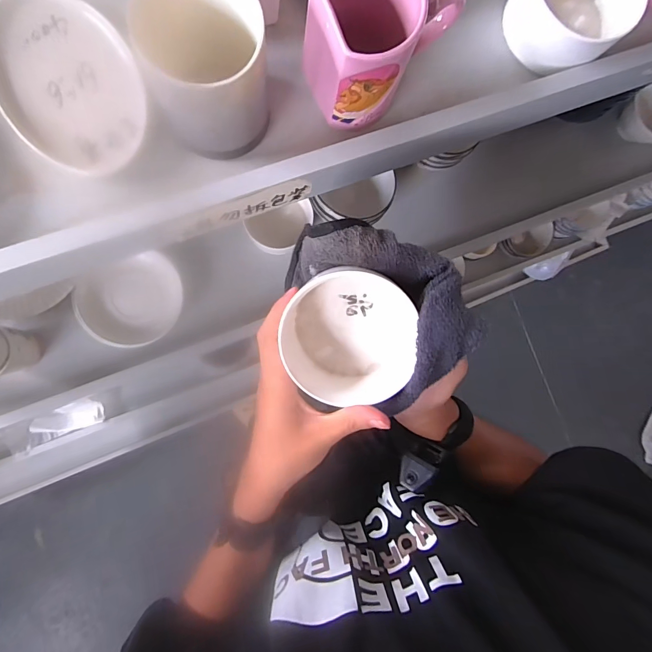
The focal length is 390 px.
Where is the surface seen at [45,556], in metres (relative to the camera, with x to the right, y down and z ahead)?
(-1.015, 0.832, 1.409)

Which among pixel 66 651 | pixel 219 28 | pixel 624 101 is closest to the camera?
pixel 219 28

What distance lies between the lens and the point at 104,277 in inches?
21.74

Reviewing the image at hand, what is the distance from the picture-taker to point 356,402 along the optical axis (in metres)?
0.297

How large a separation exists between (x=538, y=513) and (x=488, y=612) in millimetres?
130

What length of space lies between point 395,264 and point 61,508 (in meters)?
1.674

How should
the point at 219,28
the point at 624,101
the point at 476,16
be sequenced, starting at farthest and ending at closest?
1. the point at 624,101
2. the point at 476,16
3. the point at 219,28

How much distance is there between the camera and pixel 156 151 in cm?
31.2

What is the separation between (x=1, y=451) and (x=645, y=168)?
4.811 ft

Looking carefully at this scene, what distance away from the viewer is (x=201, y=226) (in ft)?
1.096

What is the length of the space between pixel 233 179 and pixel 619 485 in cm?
44.1

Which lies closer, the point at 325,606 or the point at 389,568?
the point at 325,606

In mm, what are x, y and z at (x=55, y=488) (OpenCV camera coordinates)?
(-970, 582, 1400)

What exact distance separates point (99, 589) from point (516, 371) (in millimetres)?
1878

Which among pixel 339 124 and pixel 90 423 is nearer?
pixel 339 124

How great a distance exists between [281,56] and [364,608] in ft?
1.436

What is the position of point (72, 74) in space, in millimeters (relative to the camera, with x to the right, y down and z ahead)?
(-196, -194, 302)

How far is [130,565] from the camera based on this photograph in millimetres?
1442

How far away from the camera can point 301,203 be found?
59.5 cm

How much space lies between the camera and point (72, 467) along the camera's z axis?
4.388ft

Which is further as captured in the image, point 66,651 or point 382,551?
point 66,651

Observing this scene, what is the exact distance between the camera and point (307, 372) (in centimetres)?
30.9

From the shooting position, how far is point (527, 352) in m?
1.680
